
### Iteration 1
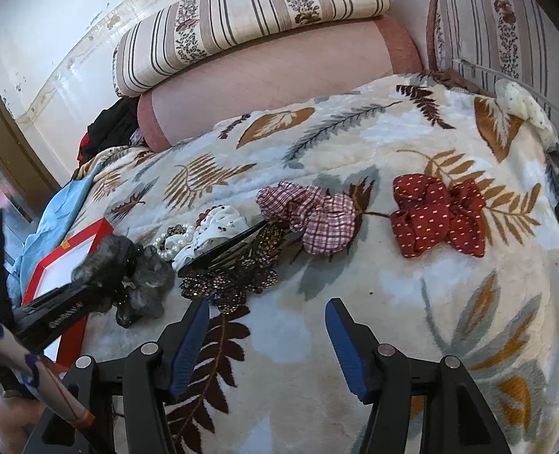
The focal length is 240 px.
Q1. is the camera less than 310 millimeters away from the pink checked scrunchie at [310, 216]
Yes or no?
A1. yes

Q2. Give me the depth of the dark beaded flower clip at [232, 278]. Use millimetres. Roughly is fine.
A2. The camera is 178 millimeters from the dark beaded flower clip at [232, 278].

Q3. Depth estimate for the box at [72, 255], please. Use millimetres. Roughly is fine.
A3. 334 millimeters, roughly.


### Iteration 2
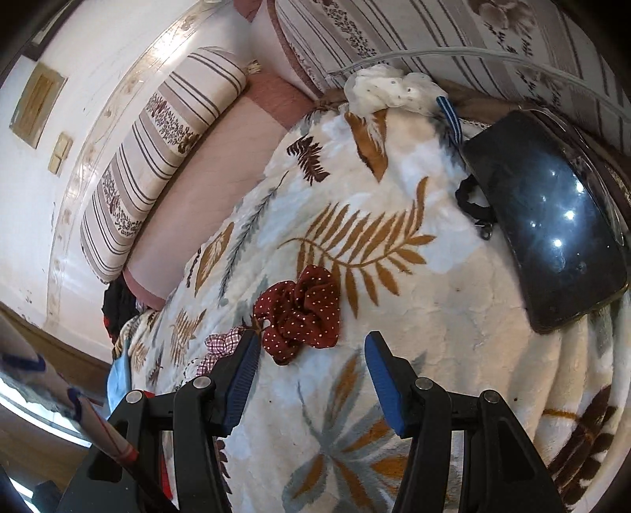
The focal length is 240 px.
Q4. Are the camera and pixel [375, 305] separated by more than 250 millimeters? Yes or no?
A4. no

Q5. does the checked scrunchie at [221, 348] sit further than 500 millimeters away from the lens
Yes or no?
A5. no

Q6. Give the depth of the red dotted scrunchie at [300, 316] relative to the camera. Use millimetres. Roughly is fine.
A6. Around 190 millimeters.


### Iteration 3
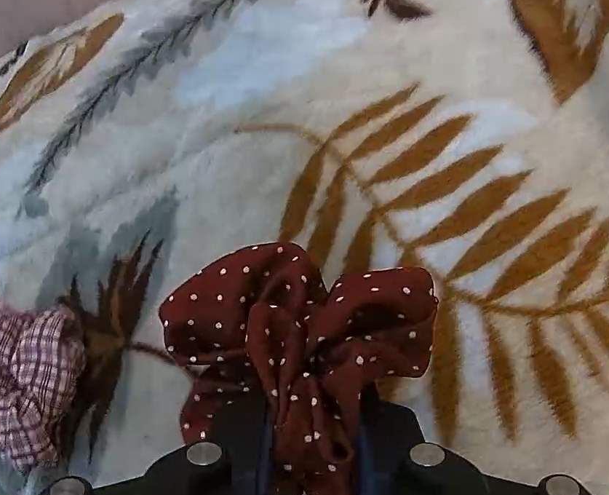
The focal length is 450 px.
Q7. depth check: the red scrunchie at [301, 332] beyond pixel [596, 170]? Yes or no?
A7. no


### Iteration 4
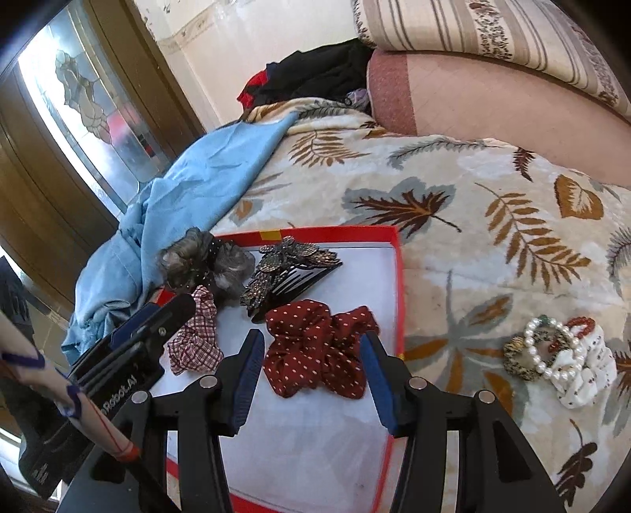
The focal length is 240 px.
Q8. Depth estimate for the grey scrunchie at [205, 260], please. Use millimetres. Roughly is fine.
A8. Around 241 millimeters.

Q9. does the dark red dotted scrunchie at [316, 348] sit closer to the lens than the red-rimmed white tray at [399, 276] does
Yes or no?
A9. yes

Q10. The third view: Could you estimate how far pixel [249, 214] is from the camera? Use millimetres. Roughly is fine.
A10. 176 millimeters.


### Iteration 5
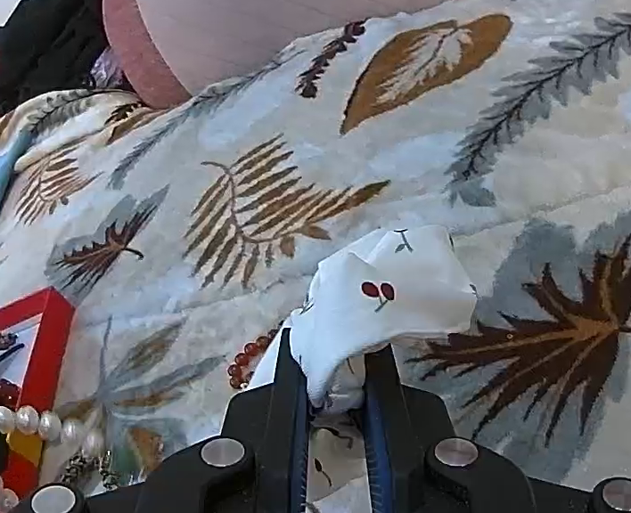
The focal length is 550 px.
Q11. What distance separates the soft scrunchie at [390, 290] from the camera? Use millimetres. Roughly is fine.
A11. The depth is 105 millimeters.

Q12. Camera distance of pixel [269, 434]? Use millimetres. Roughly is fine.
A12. 88 millimeters from the camera.

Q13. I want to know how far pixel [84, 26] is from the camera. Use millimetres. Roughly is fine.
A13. It's roughly 732 millimeters from the lens.


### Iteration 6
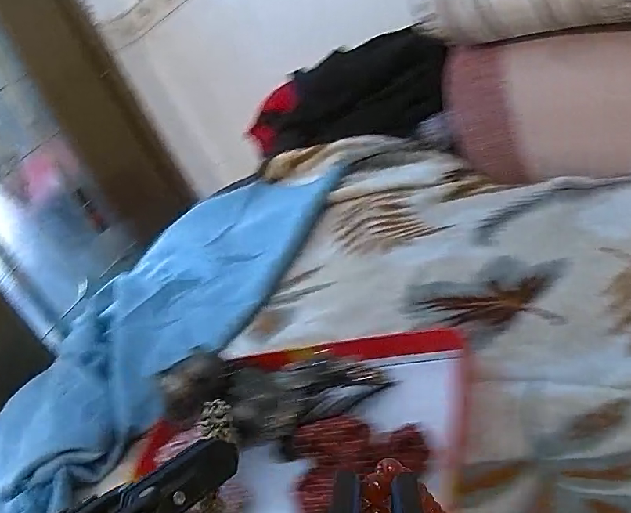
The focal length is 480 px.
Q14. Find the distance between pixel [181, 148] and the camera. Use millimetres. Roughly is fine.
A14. Somewhere near 1327 millimeters.

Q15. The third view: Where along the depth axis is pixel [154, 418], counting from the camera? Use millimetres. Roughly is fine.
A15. About 148 millimeters.

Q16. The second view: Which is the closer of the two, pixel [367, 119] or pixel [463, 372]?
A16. Pixel [463, 372].

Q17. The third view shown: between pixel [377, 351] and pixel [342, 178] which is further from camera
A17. Looks like pixel [342, 178].

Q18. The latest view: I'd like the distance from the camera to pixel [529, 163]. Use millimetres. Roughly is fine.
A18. Its depth is about 578 millimeters.

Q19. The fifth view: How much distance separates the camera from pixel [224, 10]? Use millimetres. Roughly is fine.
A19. 575 millimeters, roughly.

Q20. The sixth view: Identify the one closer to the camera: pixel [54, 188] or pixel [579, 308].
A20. Pixel [579, 308] sits closer.

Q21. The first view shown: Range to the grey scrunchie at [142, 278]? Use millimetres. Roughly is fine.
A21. Around 201 millimeters.

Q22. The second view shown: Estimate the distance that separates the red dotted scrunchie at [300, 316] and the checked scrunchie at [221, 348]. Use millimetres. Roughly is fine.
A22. My estimate is 131 millimeters.

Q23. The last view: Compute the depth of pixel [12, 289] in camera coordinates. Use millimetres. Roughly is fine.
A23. 964 millimeters.

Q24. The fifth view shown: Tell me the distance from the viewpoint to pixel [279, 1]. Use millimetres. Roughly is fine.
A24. About 553 millimeters.

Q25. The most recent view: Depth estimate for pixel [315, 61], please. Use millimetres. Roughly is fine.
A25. I'd say 1005 millimeters.

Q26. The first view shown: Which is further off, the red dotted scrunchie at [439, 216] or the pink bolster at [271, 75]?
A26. That's the pink bolster.

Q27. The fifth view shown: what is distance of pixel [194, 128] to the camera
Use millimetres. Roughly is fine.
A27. Its depth is about 542 millimeters.

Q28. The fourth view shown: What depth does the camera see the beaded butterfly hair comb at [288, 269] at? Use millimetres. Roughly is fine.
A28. It's 202 millimeters away.

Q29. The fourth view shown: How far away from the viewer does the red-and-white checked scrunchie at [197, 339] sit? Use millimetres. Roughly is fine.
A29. Its depth is about 185 millimeters.

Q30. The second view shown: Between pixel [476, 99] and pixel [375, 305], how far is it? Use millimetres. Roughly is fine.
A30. It's about 248 millimeters.

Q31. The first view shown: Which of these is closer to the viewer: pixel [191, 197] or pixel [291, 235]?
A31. Pixel [291, 235].

